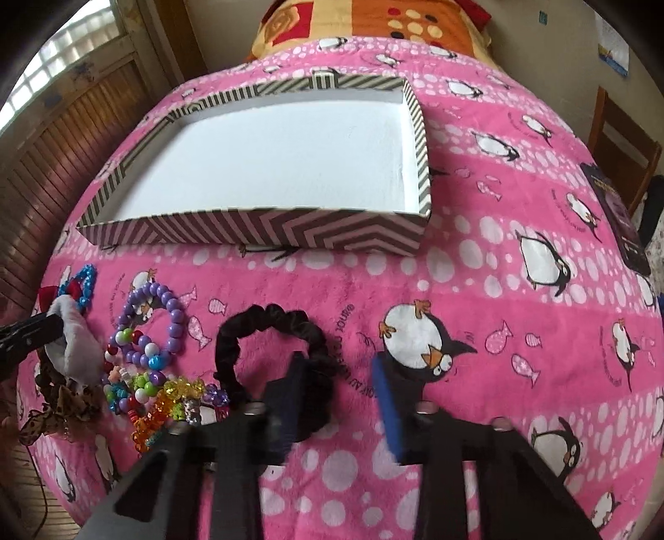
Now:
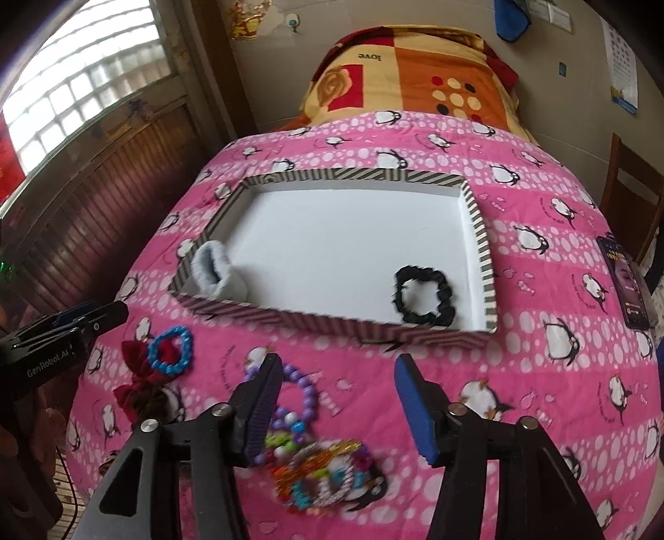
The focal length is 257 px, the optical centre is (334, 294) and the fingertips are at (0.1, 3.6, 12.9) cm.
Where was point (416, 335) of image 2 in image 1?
[304, 226]
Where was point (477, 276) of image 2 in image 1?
[412, 165]
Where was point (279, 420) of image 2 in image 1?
[140, 354]
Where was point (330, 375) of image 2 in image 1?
[203, 295]
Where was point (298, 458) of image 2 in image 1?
[150, 403]
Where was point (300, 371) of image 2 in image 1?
[171, 292]
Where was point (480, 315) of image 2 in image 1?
[414, 205]
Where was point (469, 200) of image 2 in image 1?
[409, 97]
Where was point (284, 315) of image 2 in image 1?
[155, 222]
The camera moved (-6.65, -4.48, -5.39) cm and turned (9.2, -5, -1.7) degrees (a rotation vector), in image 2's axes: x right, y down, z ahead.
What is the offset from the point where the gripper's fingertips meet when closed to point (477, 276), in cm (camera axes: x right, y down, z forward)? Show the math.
Match in image 1: (412, 165)
Lens distortion: too large to triangulate
Estimated depth ≈ 22.2 cm
Right of the camera ≈ 13.9 cm
Down from the camera ≈ -1.8 cm
Offset = (right, down, depth) - fingertips = (13.9, -1.8, 22.2) - (0.1, 3.6, 12.9) = (13.8, -5.4, 9.3) cm
Is that point where the fingertips would close? no
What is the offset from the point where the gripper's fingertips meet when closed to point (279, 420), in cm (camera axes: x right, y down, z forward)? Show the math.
Match in image 1: (140, 354)
Lens distortion: too large to triangulate
Estimated depth ≈ 18.3 cm
Right of the camera ≈ -4.3 cm
Down from the camera ≈ 10.0 cm
Offset = (right, down, depth) - fingertips = (-4.3, 10.0, 18.3) - (0.1, 3.6, 12.9) = (-4.4, 6.4, 5.4) cm
Is that point where the fingertips would close? no
